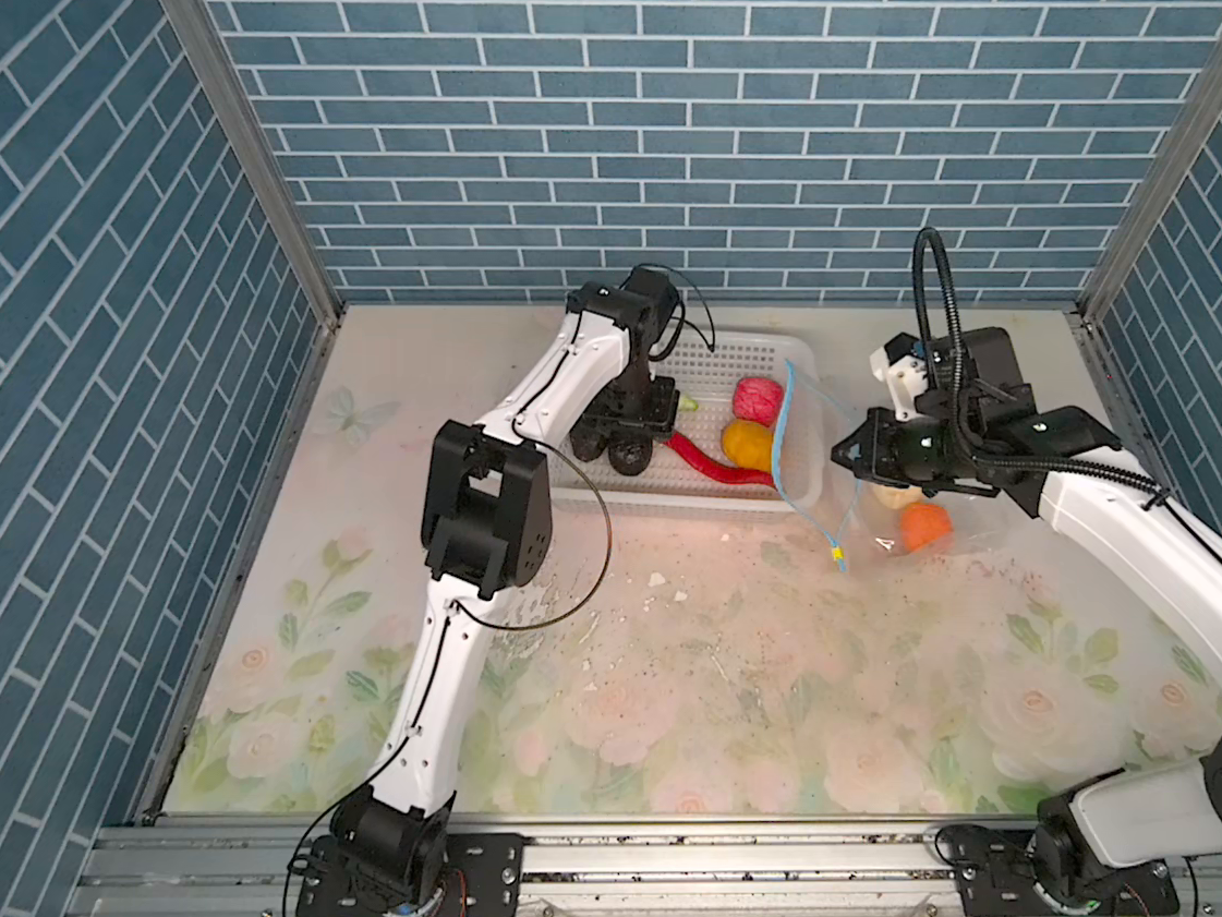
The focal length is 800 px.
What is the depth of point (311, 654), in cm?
89.1
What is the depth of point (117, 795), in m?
0.805
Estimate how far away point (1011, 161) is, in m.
1.078
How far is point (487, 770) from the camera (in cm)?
81.3
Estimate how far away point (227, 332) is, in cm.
99.5
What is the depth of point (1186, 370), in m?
1.057
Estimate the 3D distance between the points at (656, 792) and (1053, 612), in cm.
49.3
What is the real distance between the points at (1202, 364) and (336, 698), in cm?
110.3
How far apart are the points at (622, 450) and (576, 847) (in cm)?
42.8
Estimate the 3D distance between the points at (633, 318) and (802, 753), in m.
0.479
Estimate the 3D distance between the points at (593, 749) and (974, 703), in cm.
40.8
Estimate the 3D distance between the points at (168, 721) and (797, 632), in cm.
70.4
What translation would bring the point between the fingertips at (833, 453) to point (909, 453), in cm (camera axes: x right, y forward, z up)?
4.7, -11.4, 1.1
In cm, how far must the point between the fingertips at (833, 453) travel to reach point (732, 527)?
21.2
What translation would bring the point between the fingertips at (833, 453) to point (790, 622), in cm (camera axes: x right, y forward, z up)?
-3.4, 7.9, -20.1
